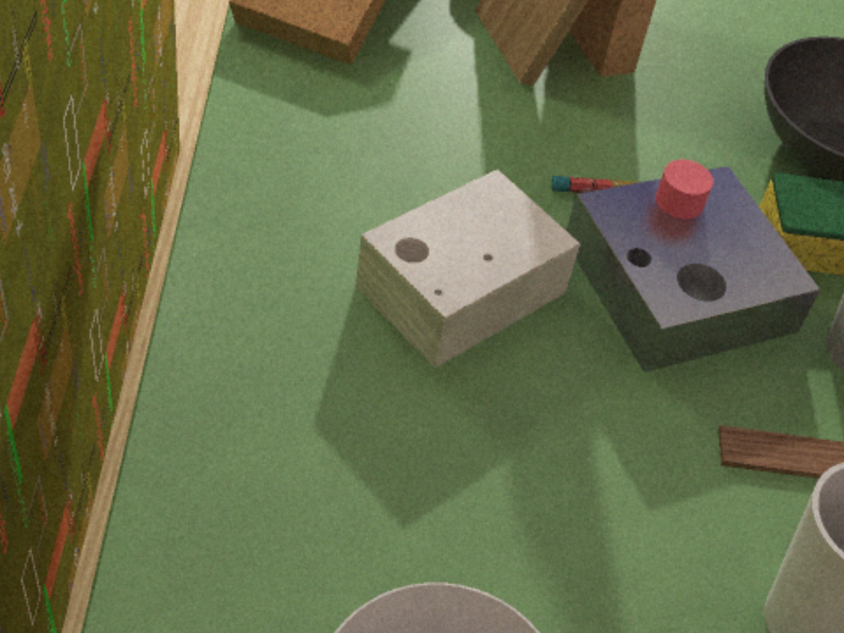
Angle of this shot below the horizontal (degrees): 49
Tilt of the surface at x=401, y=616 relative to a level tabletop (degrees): 86
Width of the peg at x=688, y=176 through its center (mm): 33
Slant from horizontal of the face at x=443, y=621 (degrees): 86
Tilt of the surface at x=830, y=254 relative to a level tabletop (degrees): 90
